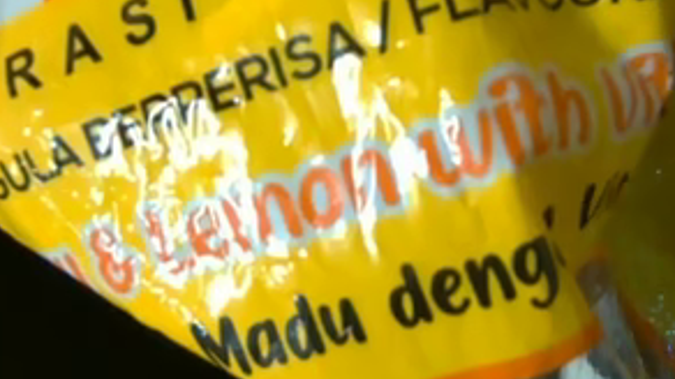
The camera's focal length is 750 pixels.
(1) Please report the distance between the lens and the spot at pixel column 28, row 209. (in centimetres) Just the number.
Solution: 6.3
(2) If I'm looking through this camera, how far away is the spot at pixel column 669, row 343 in centimetres? Just the number.
Solution: 7.6
(3) How long would a straight line from the spot at pixel column 426, row 336 to the spot at pixel column 28, row 209 be in centimetres? Just the number.
Solution: 3.3
(4) Say the depth of the spot at pixel column 622, row 308. (in centimetres) Just the number.
Solution: 7.3
